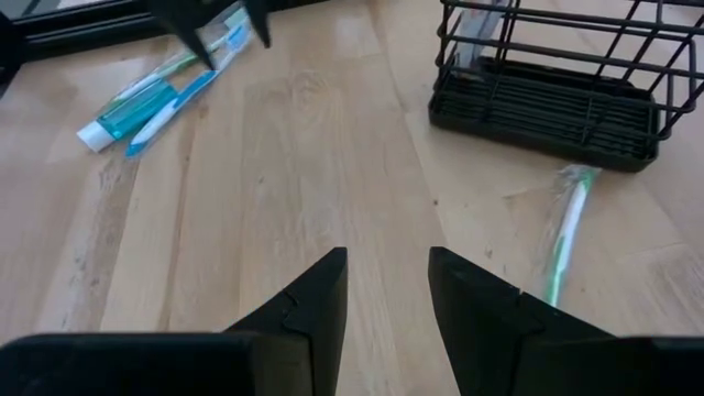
[request] From the camera, how far is pixel <459, 127>? A rough figure will do.
[reply] Around 11 in.
[request] How far is pixel <223, 135> from where the picture was taken? A rough figure will do.
[reply] It's about 12 in away.
[request] Who is nearer to the camera, the green toothbrush at pixel <567, 230> or pixel <80, 35>?
[reply] The green toothbrush at pixel <567, 230> is the nearer one.
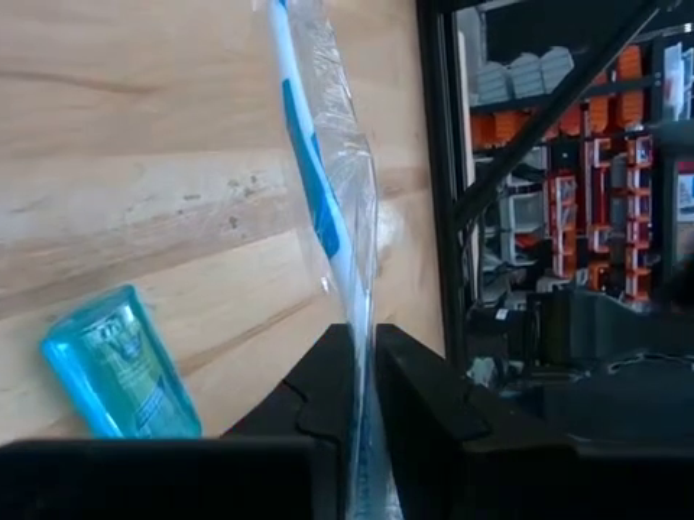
[request] From the camera, how far is the wrapped toothbrush at pixel <352, 309>? A rough figure will do.
[reply] Around 4 in.
[request] How far is pixel <418, 371> from where the picture was taken? A rough figure will do.
[reply] It's about 3 in away.
[request] Who is nearer to the camera, pixel <31, 195> or pixel <219, 22>?
[reply] Pixel <31, 195> is the nearer one.
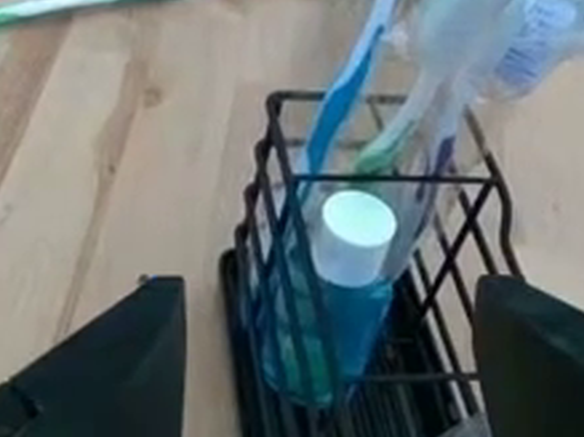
[request] From the camera, how far is pixel <156, 46>? A rough figure will do.
[reply] Around 18 in.
[request] How far is pixel <81, 262> from where the picture was taken? A rough figure will do.
[reply] It's about 14 in away.
[request] Who is nearer to the camera, pixel <161, 350> or pixel <164, 33>?
[reply] Pixel <161, 350> is the nearer one.
